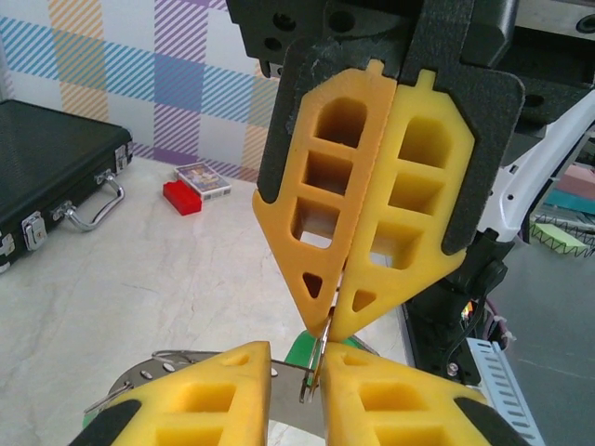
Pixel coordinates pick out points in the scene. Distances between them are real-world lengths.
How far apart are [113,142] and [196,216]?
16.6 centimetres

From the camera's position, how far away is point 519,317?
1.659 ft

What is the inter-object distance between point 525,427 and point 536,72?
403mm

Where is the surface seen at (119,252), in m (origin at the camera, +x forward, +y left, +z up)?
(0.449, 0.213, -0.035)

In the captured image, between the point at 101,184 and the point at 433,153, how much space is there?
546mm

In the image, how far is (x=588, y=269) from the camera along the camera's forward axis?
648 mm

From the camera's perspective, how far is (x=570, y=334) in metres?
0.50

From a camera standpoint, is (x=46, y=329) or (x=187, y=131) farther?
(x=187, y=131)

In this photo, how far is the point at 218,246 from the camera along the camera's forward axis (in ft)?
1.63

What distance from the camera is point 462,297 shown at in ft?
1.34

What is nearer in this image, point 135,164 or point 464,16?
point 464,16

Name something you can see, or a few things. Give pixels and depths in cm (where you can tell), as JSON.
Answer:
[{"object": "red block", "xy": [182, 198], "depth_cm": 53.9}, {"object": "small card box", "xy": [204, 178], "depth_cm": 59.6}, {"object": "green tag", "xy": [306, 352]}, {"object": "black case", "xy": [46, 177], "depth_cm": 42.9}]

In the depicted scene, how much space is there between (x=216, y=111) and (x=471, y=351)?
563mm

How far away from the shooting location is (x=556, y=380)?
42.7 cm

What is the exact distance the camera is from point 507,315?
0.51 metres

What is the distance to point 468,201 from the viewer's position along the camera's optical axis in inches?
3.07

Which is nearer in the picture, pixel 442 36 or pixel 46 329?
pixel 442 36

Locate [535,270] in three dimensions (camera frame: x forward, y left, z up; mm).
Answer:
(610, -411, -79)
